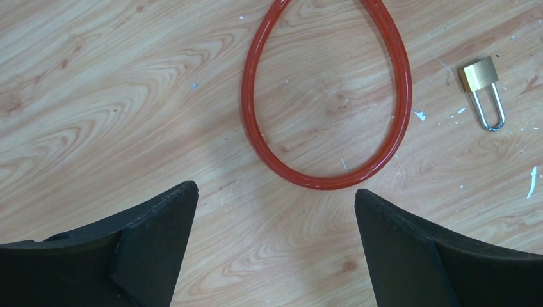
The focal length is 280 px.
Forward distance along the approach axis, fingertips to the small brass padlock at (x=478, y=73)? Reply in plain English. Roughly 15.5 cm.
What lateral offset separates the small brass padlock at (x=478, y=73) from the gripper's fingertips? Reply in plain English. It comes to 19.4 cm to the right.
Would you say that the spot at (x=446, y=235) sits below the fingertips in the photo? Yes.
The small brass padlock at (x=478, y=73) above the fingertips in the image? Yes.
